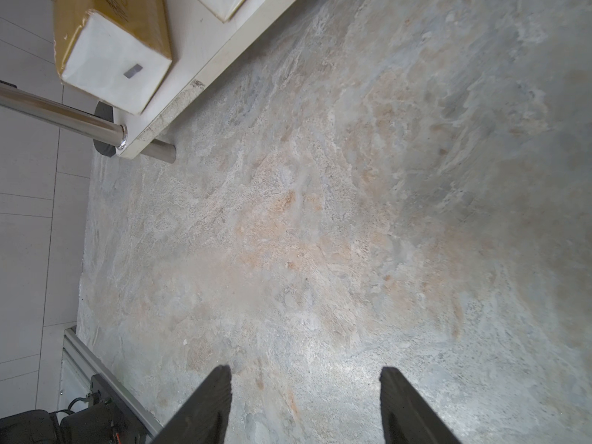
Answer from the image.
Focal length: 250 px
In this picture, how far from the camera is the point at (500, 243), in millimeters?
Looks like 153 mm.

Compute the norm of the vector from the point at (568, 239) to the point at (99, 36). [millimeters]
I get 358 mm.

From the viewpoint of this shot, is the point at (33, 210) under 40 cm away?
No

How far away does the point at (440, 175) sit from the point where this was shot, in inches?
The depth is 7.0 in.

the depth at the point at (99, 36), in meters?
Maybe 0.215 m.

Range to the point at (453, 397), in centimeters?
It's about 16.0 cm away.

